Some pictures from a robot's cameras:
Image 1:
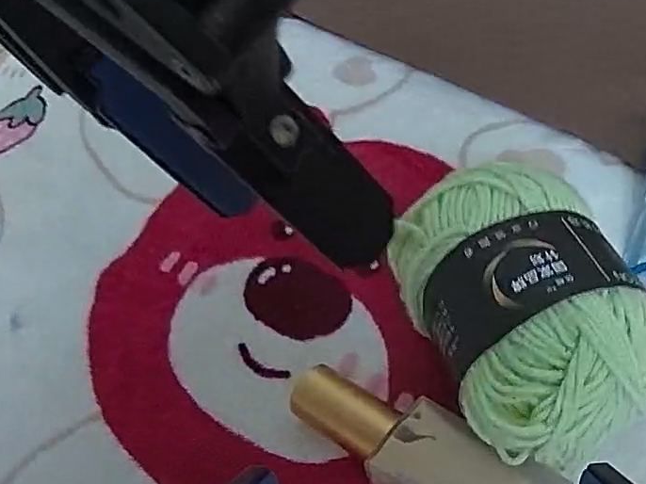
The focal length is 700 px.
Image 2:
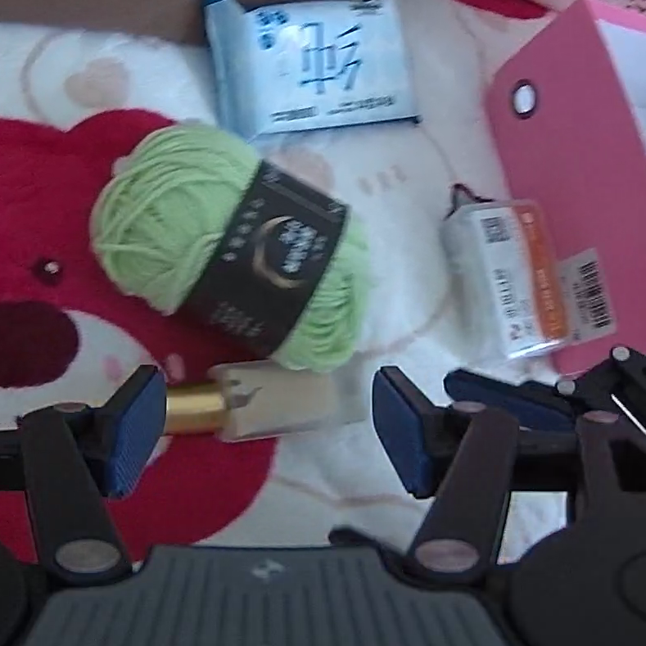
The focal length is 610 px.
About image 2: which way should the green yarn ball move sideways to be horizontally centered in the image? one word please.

right

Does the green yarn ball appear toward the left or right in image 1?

right

